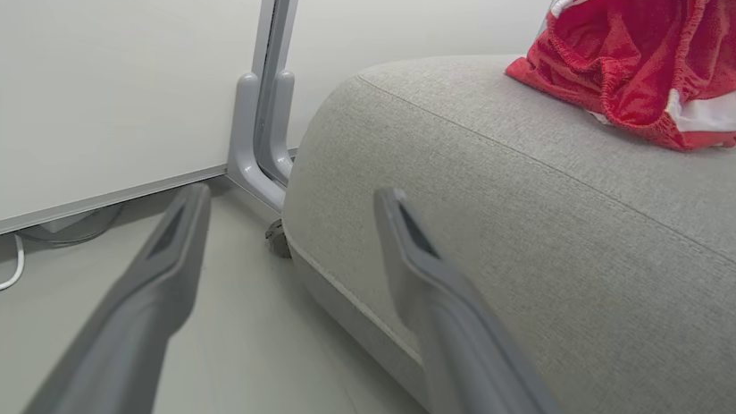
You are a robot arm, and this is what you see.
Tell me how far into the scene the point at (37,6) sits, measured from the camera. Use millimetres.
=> The camera is 387 millimetres from the point at (37,6).
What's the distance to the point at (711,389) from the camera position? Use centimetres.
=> Somewhere near 29.2 centimetres.
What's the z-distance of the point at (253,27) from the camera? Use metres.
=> Depth: 0.614 metres.
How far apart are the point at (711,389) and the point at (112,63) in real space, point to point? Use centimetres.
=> About 61.5 centimetres apart.
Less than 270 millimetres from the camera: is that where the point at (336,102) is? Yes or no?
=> No
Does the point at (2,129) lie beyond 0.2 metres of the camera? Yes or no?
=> Yes
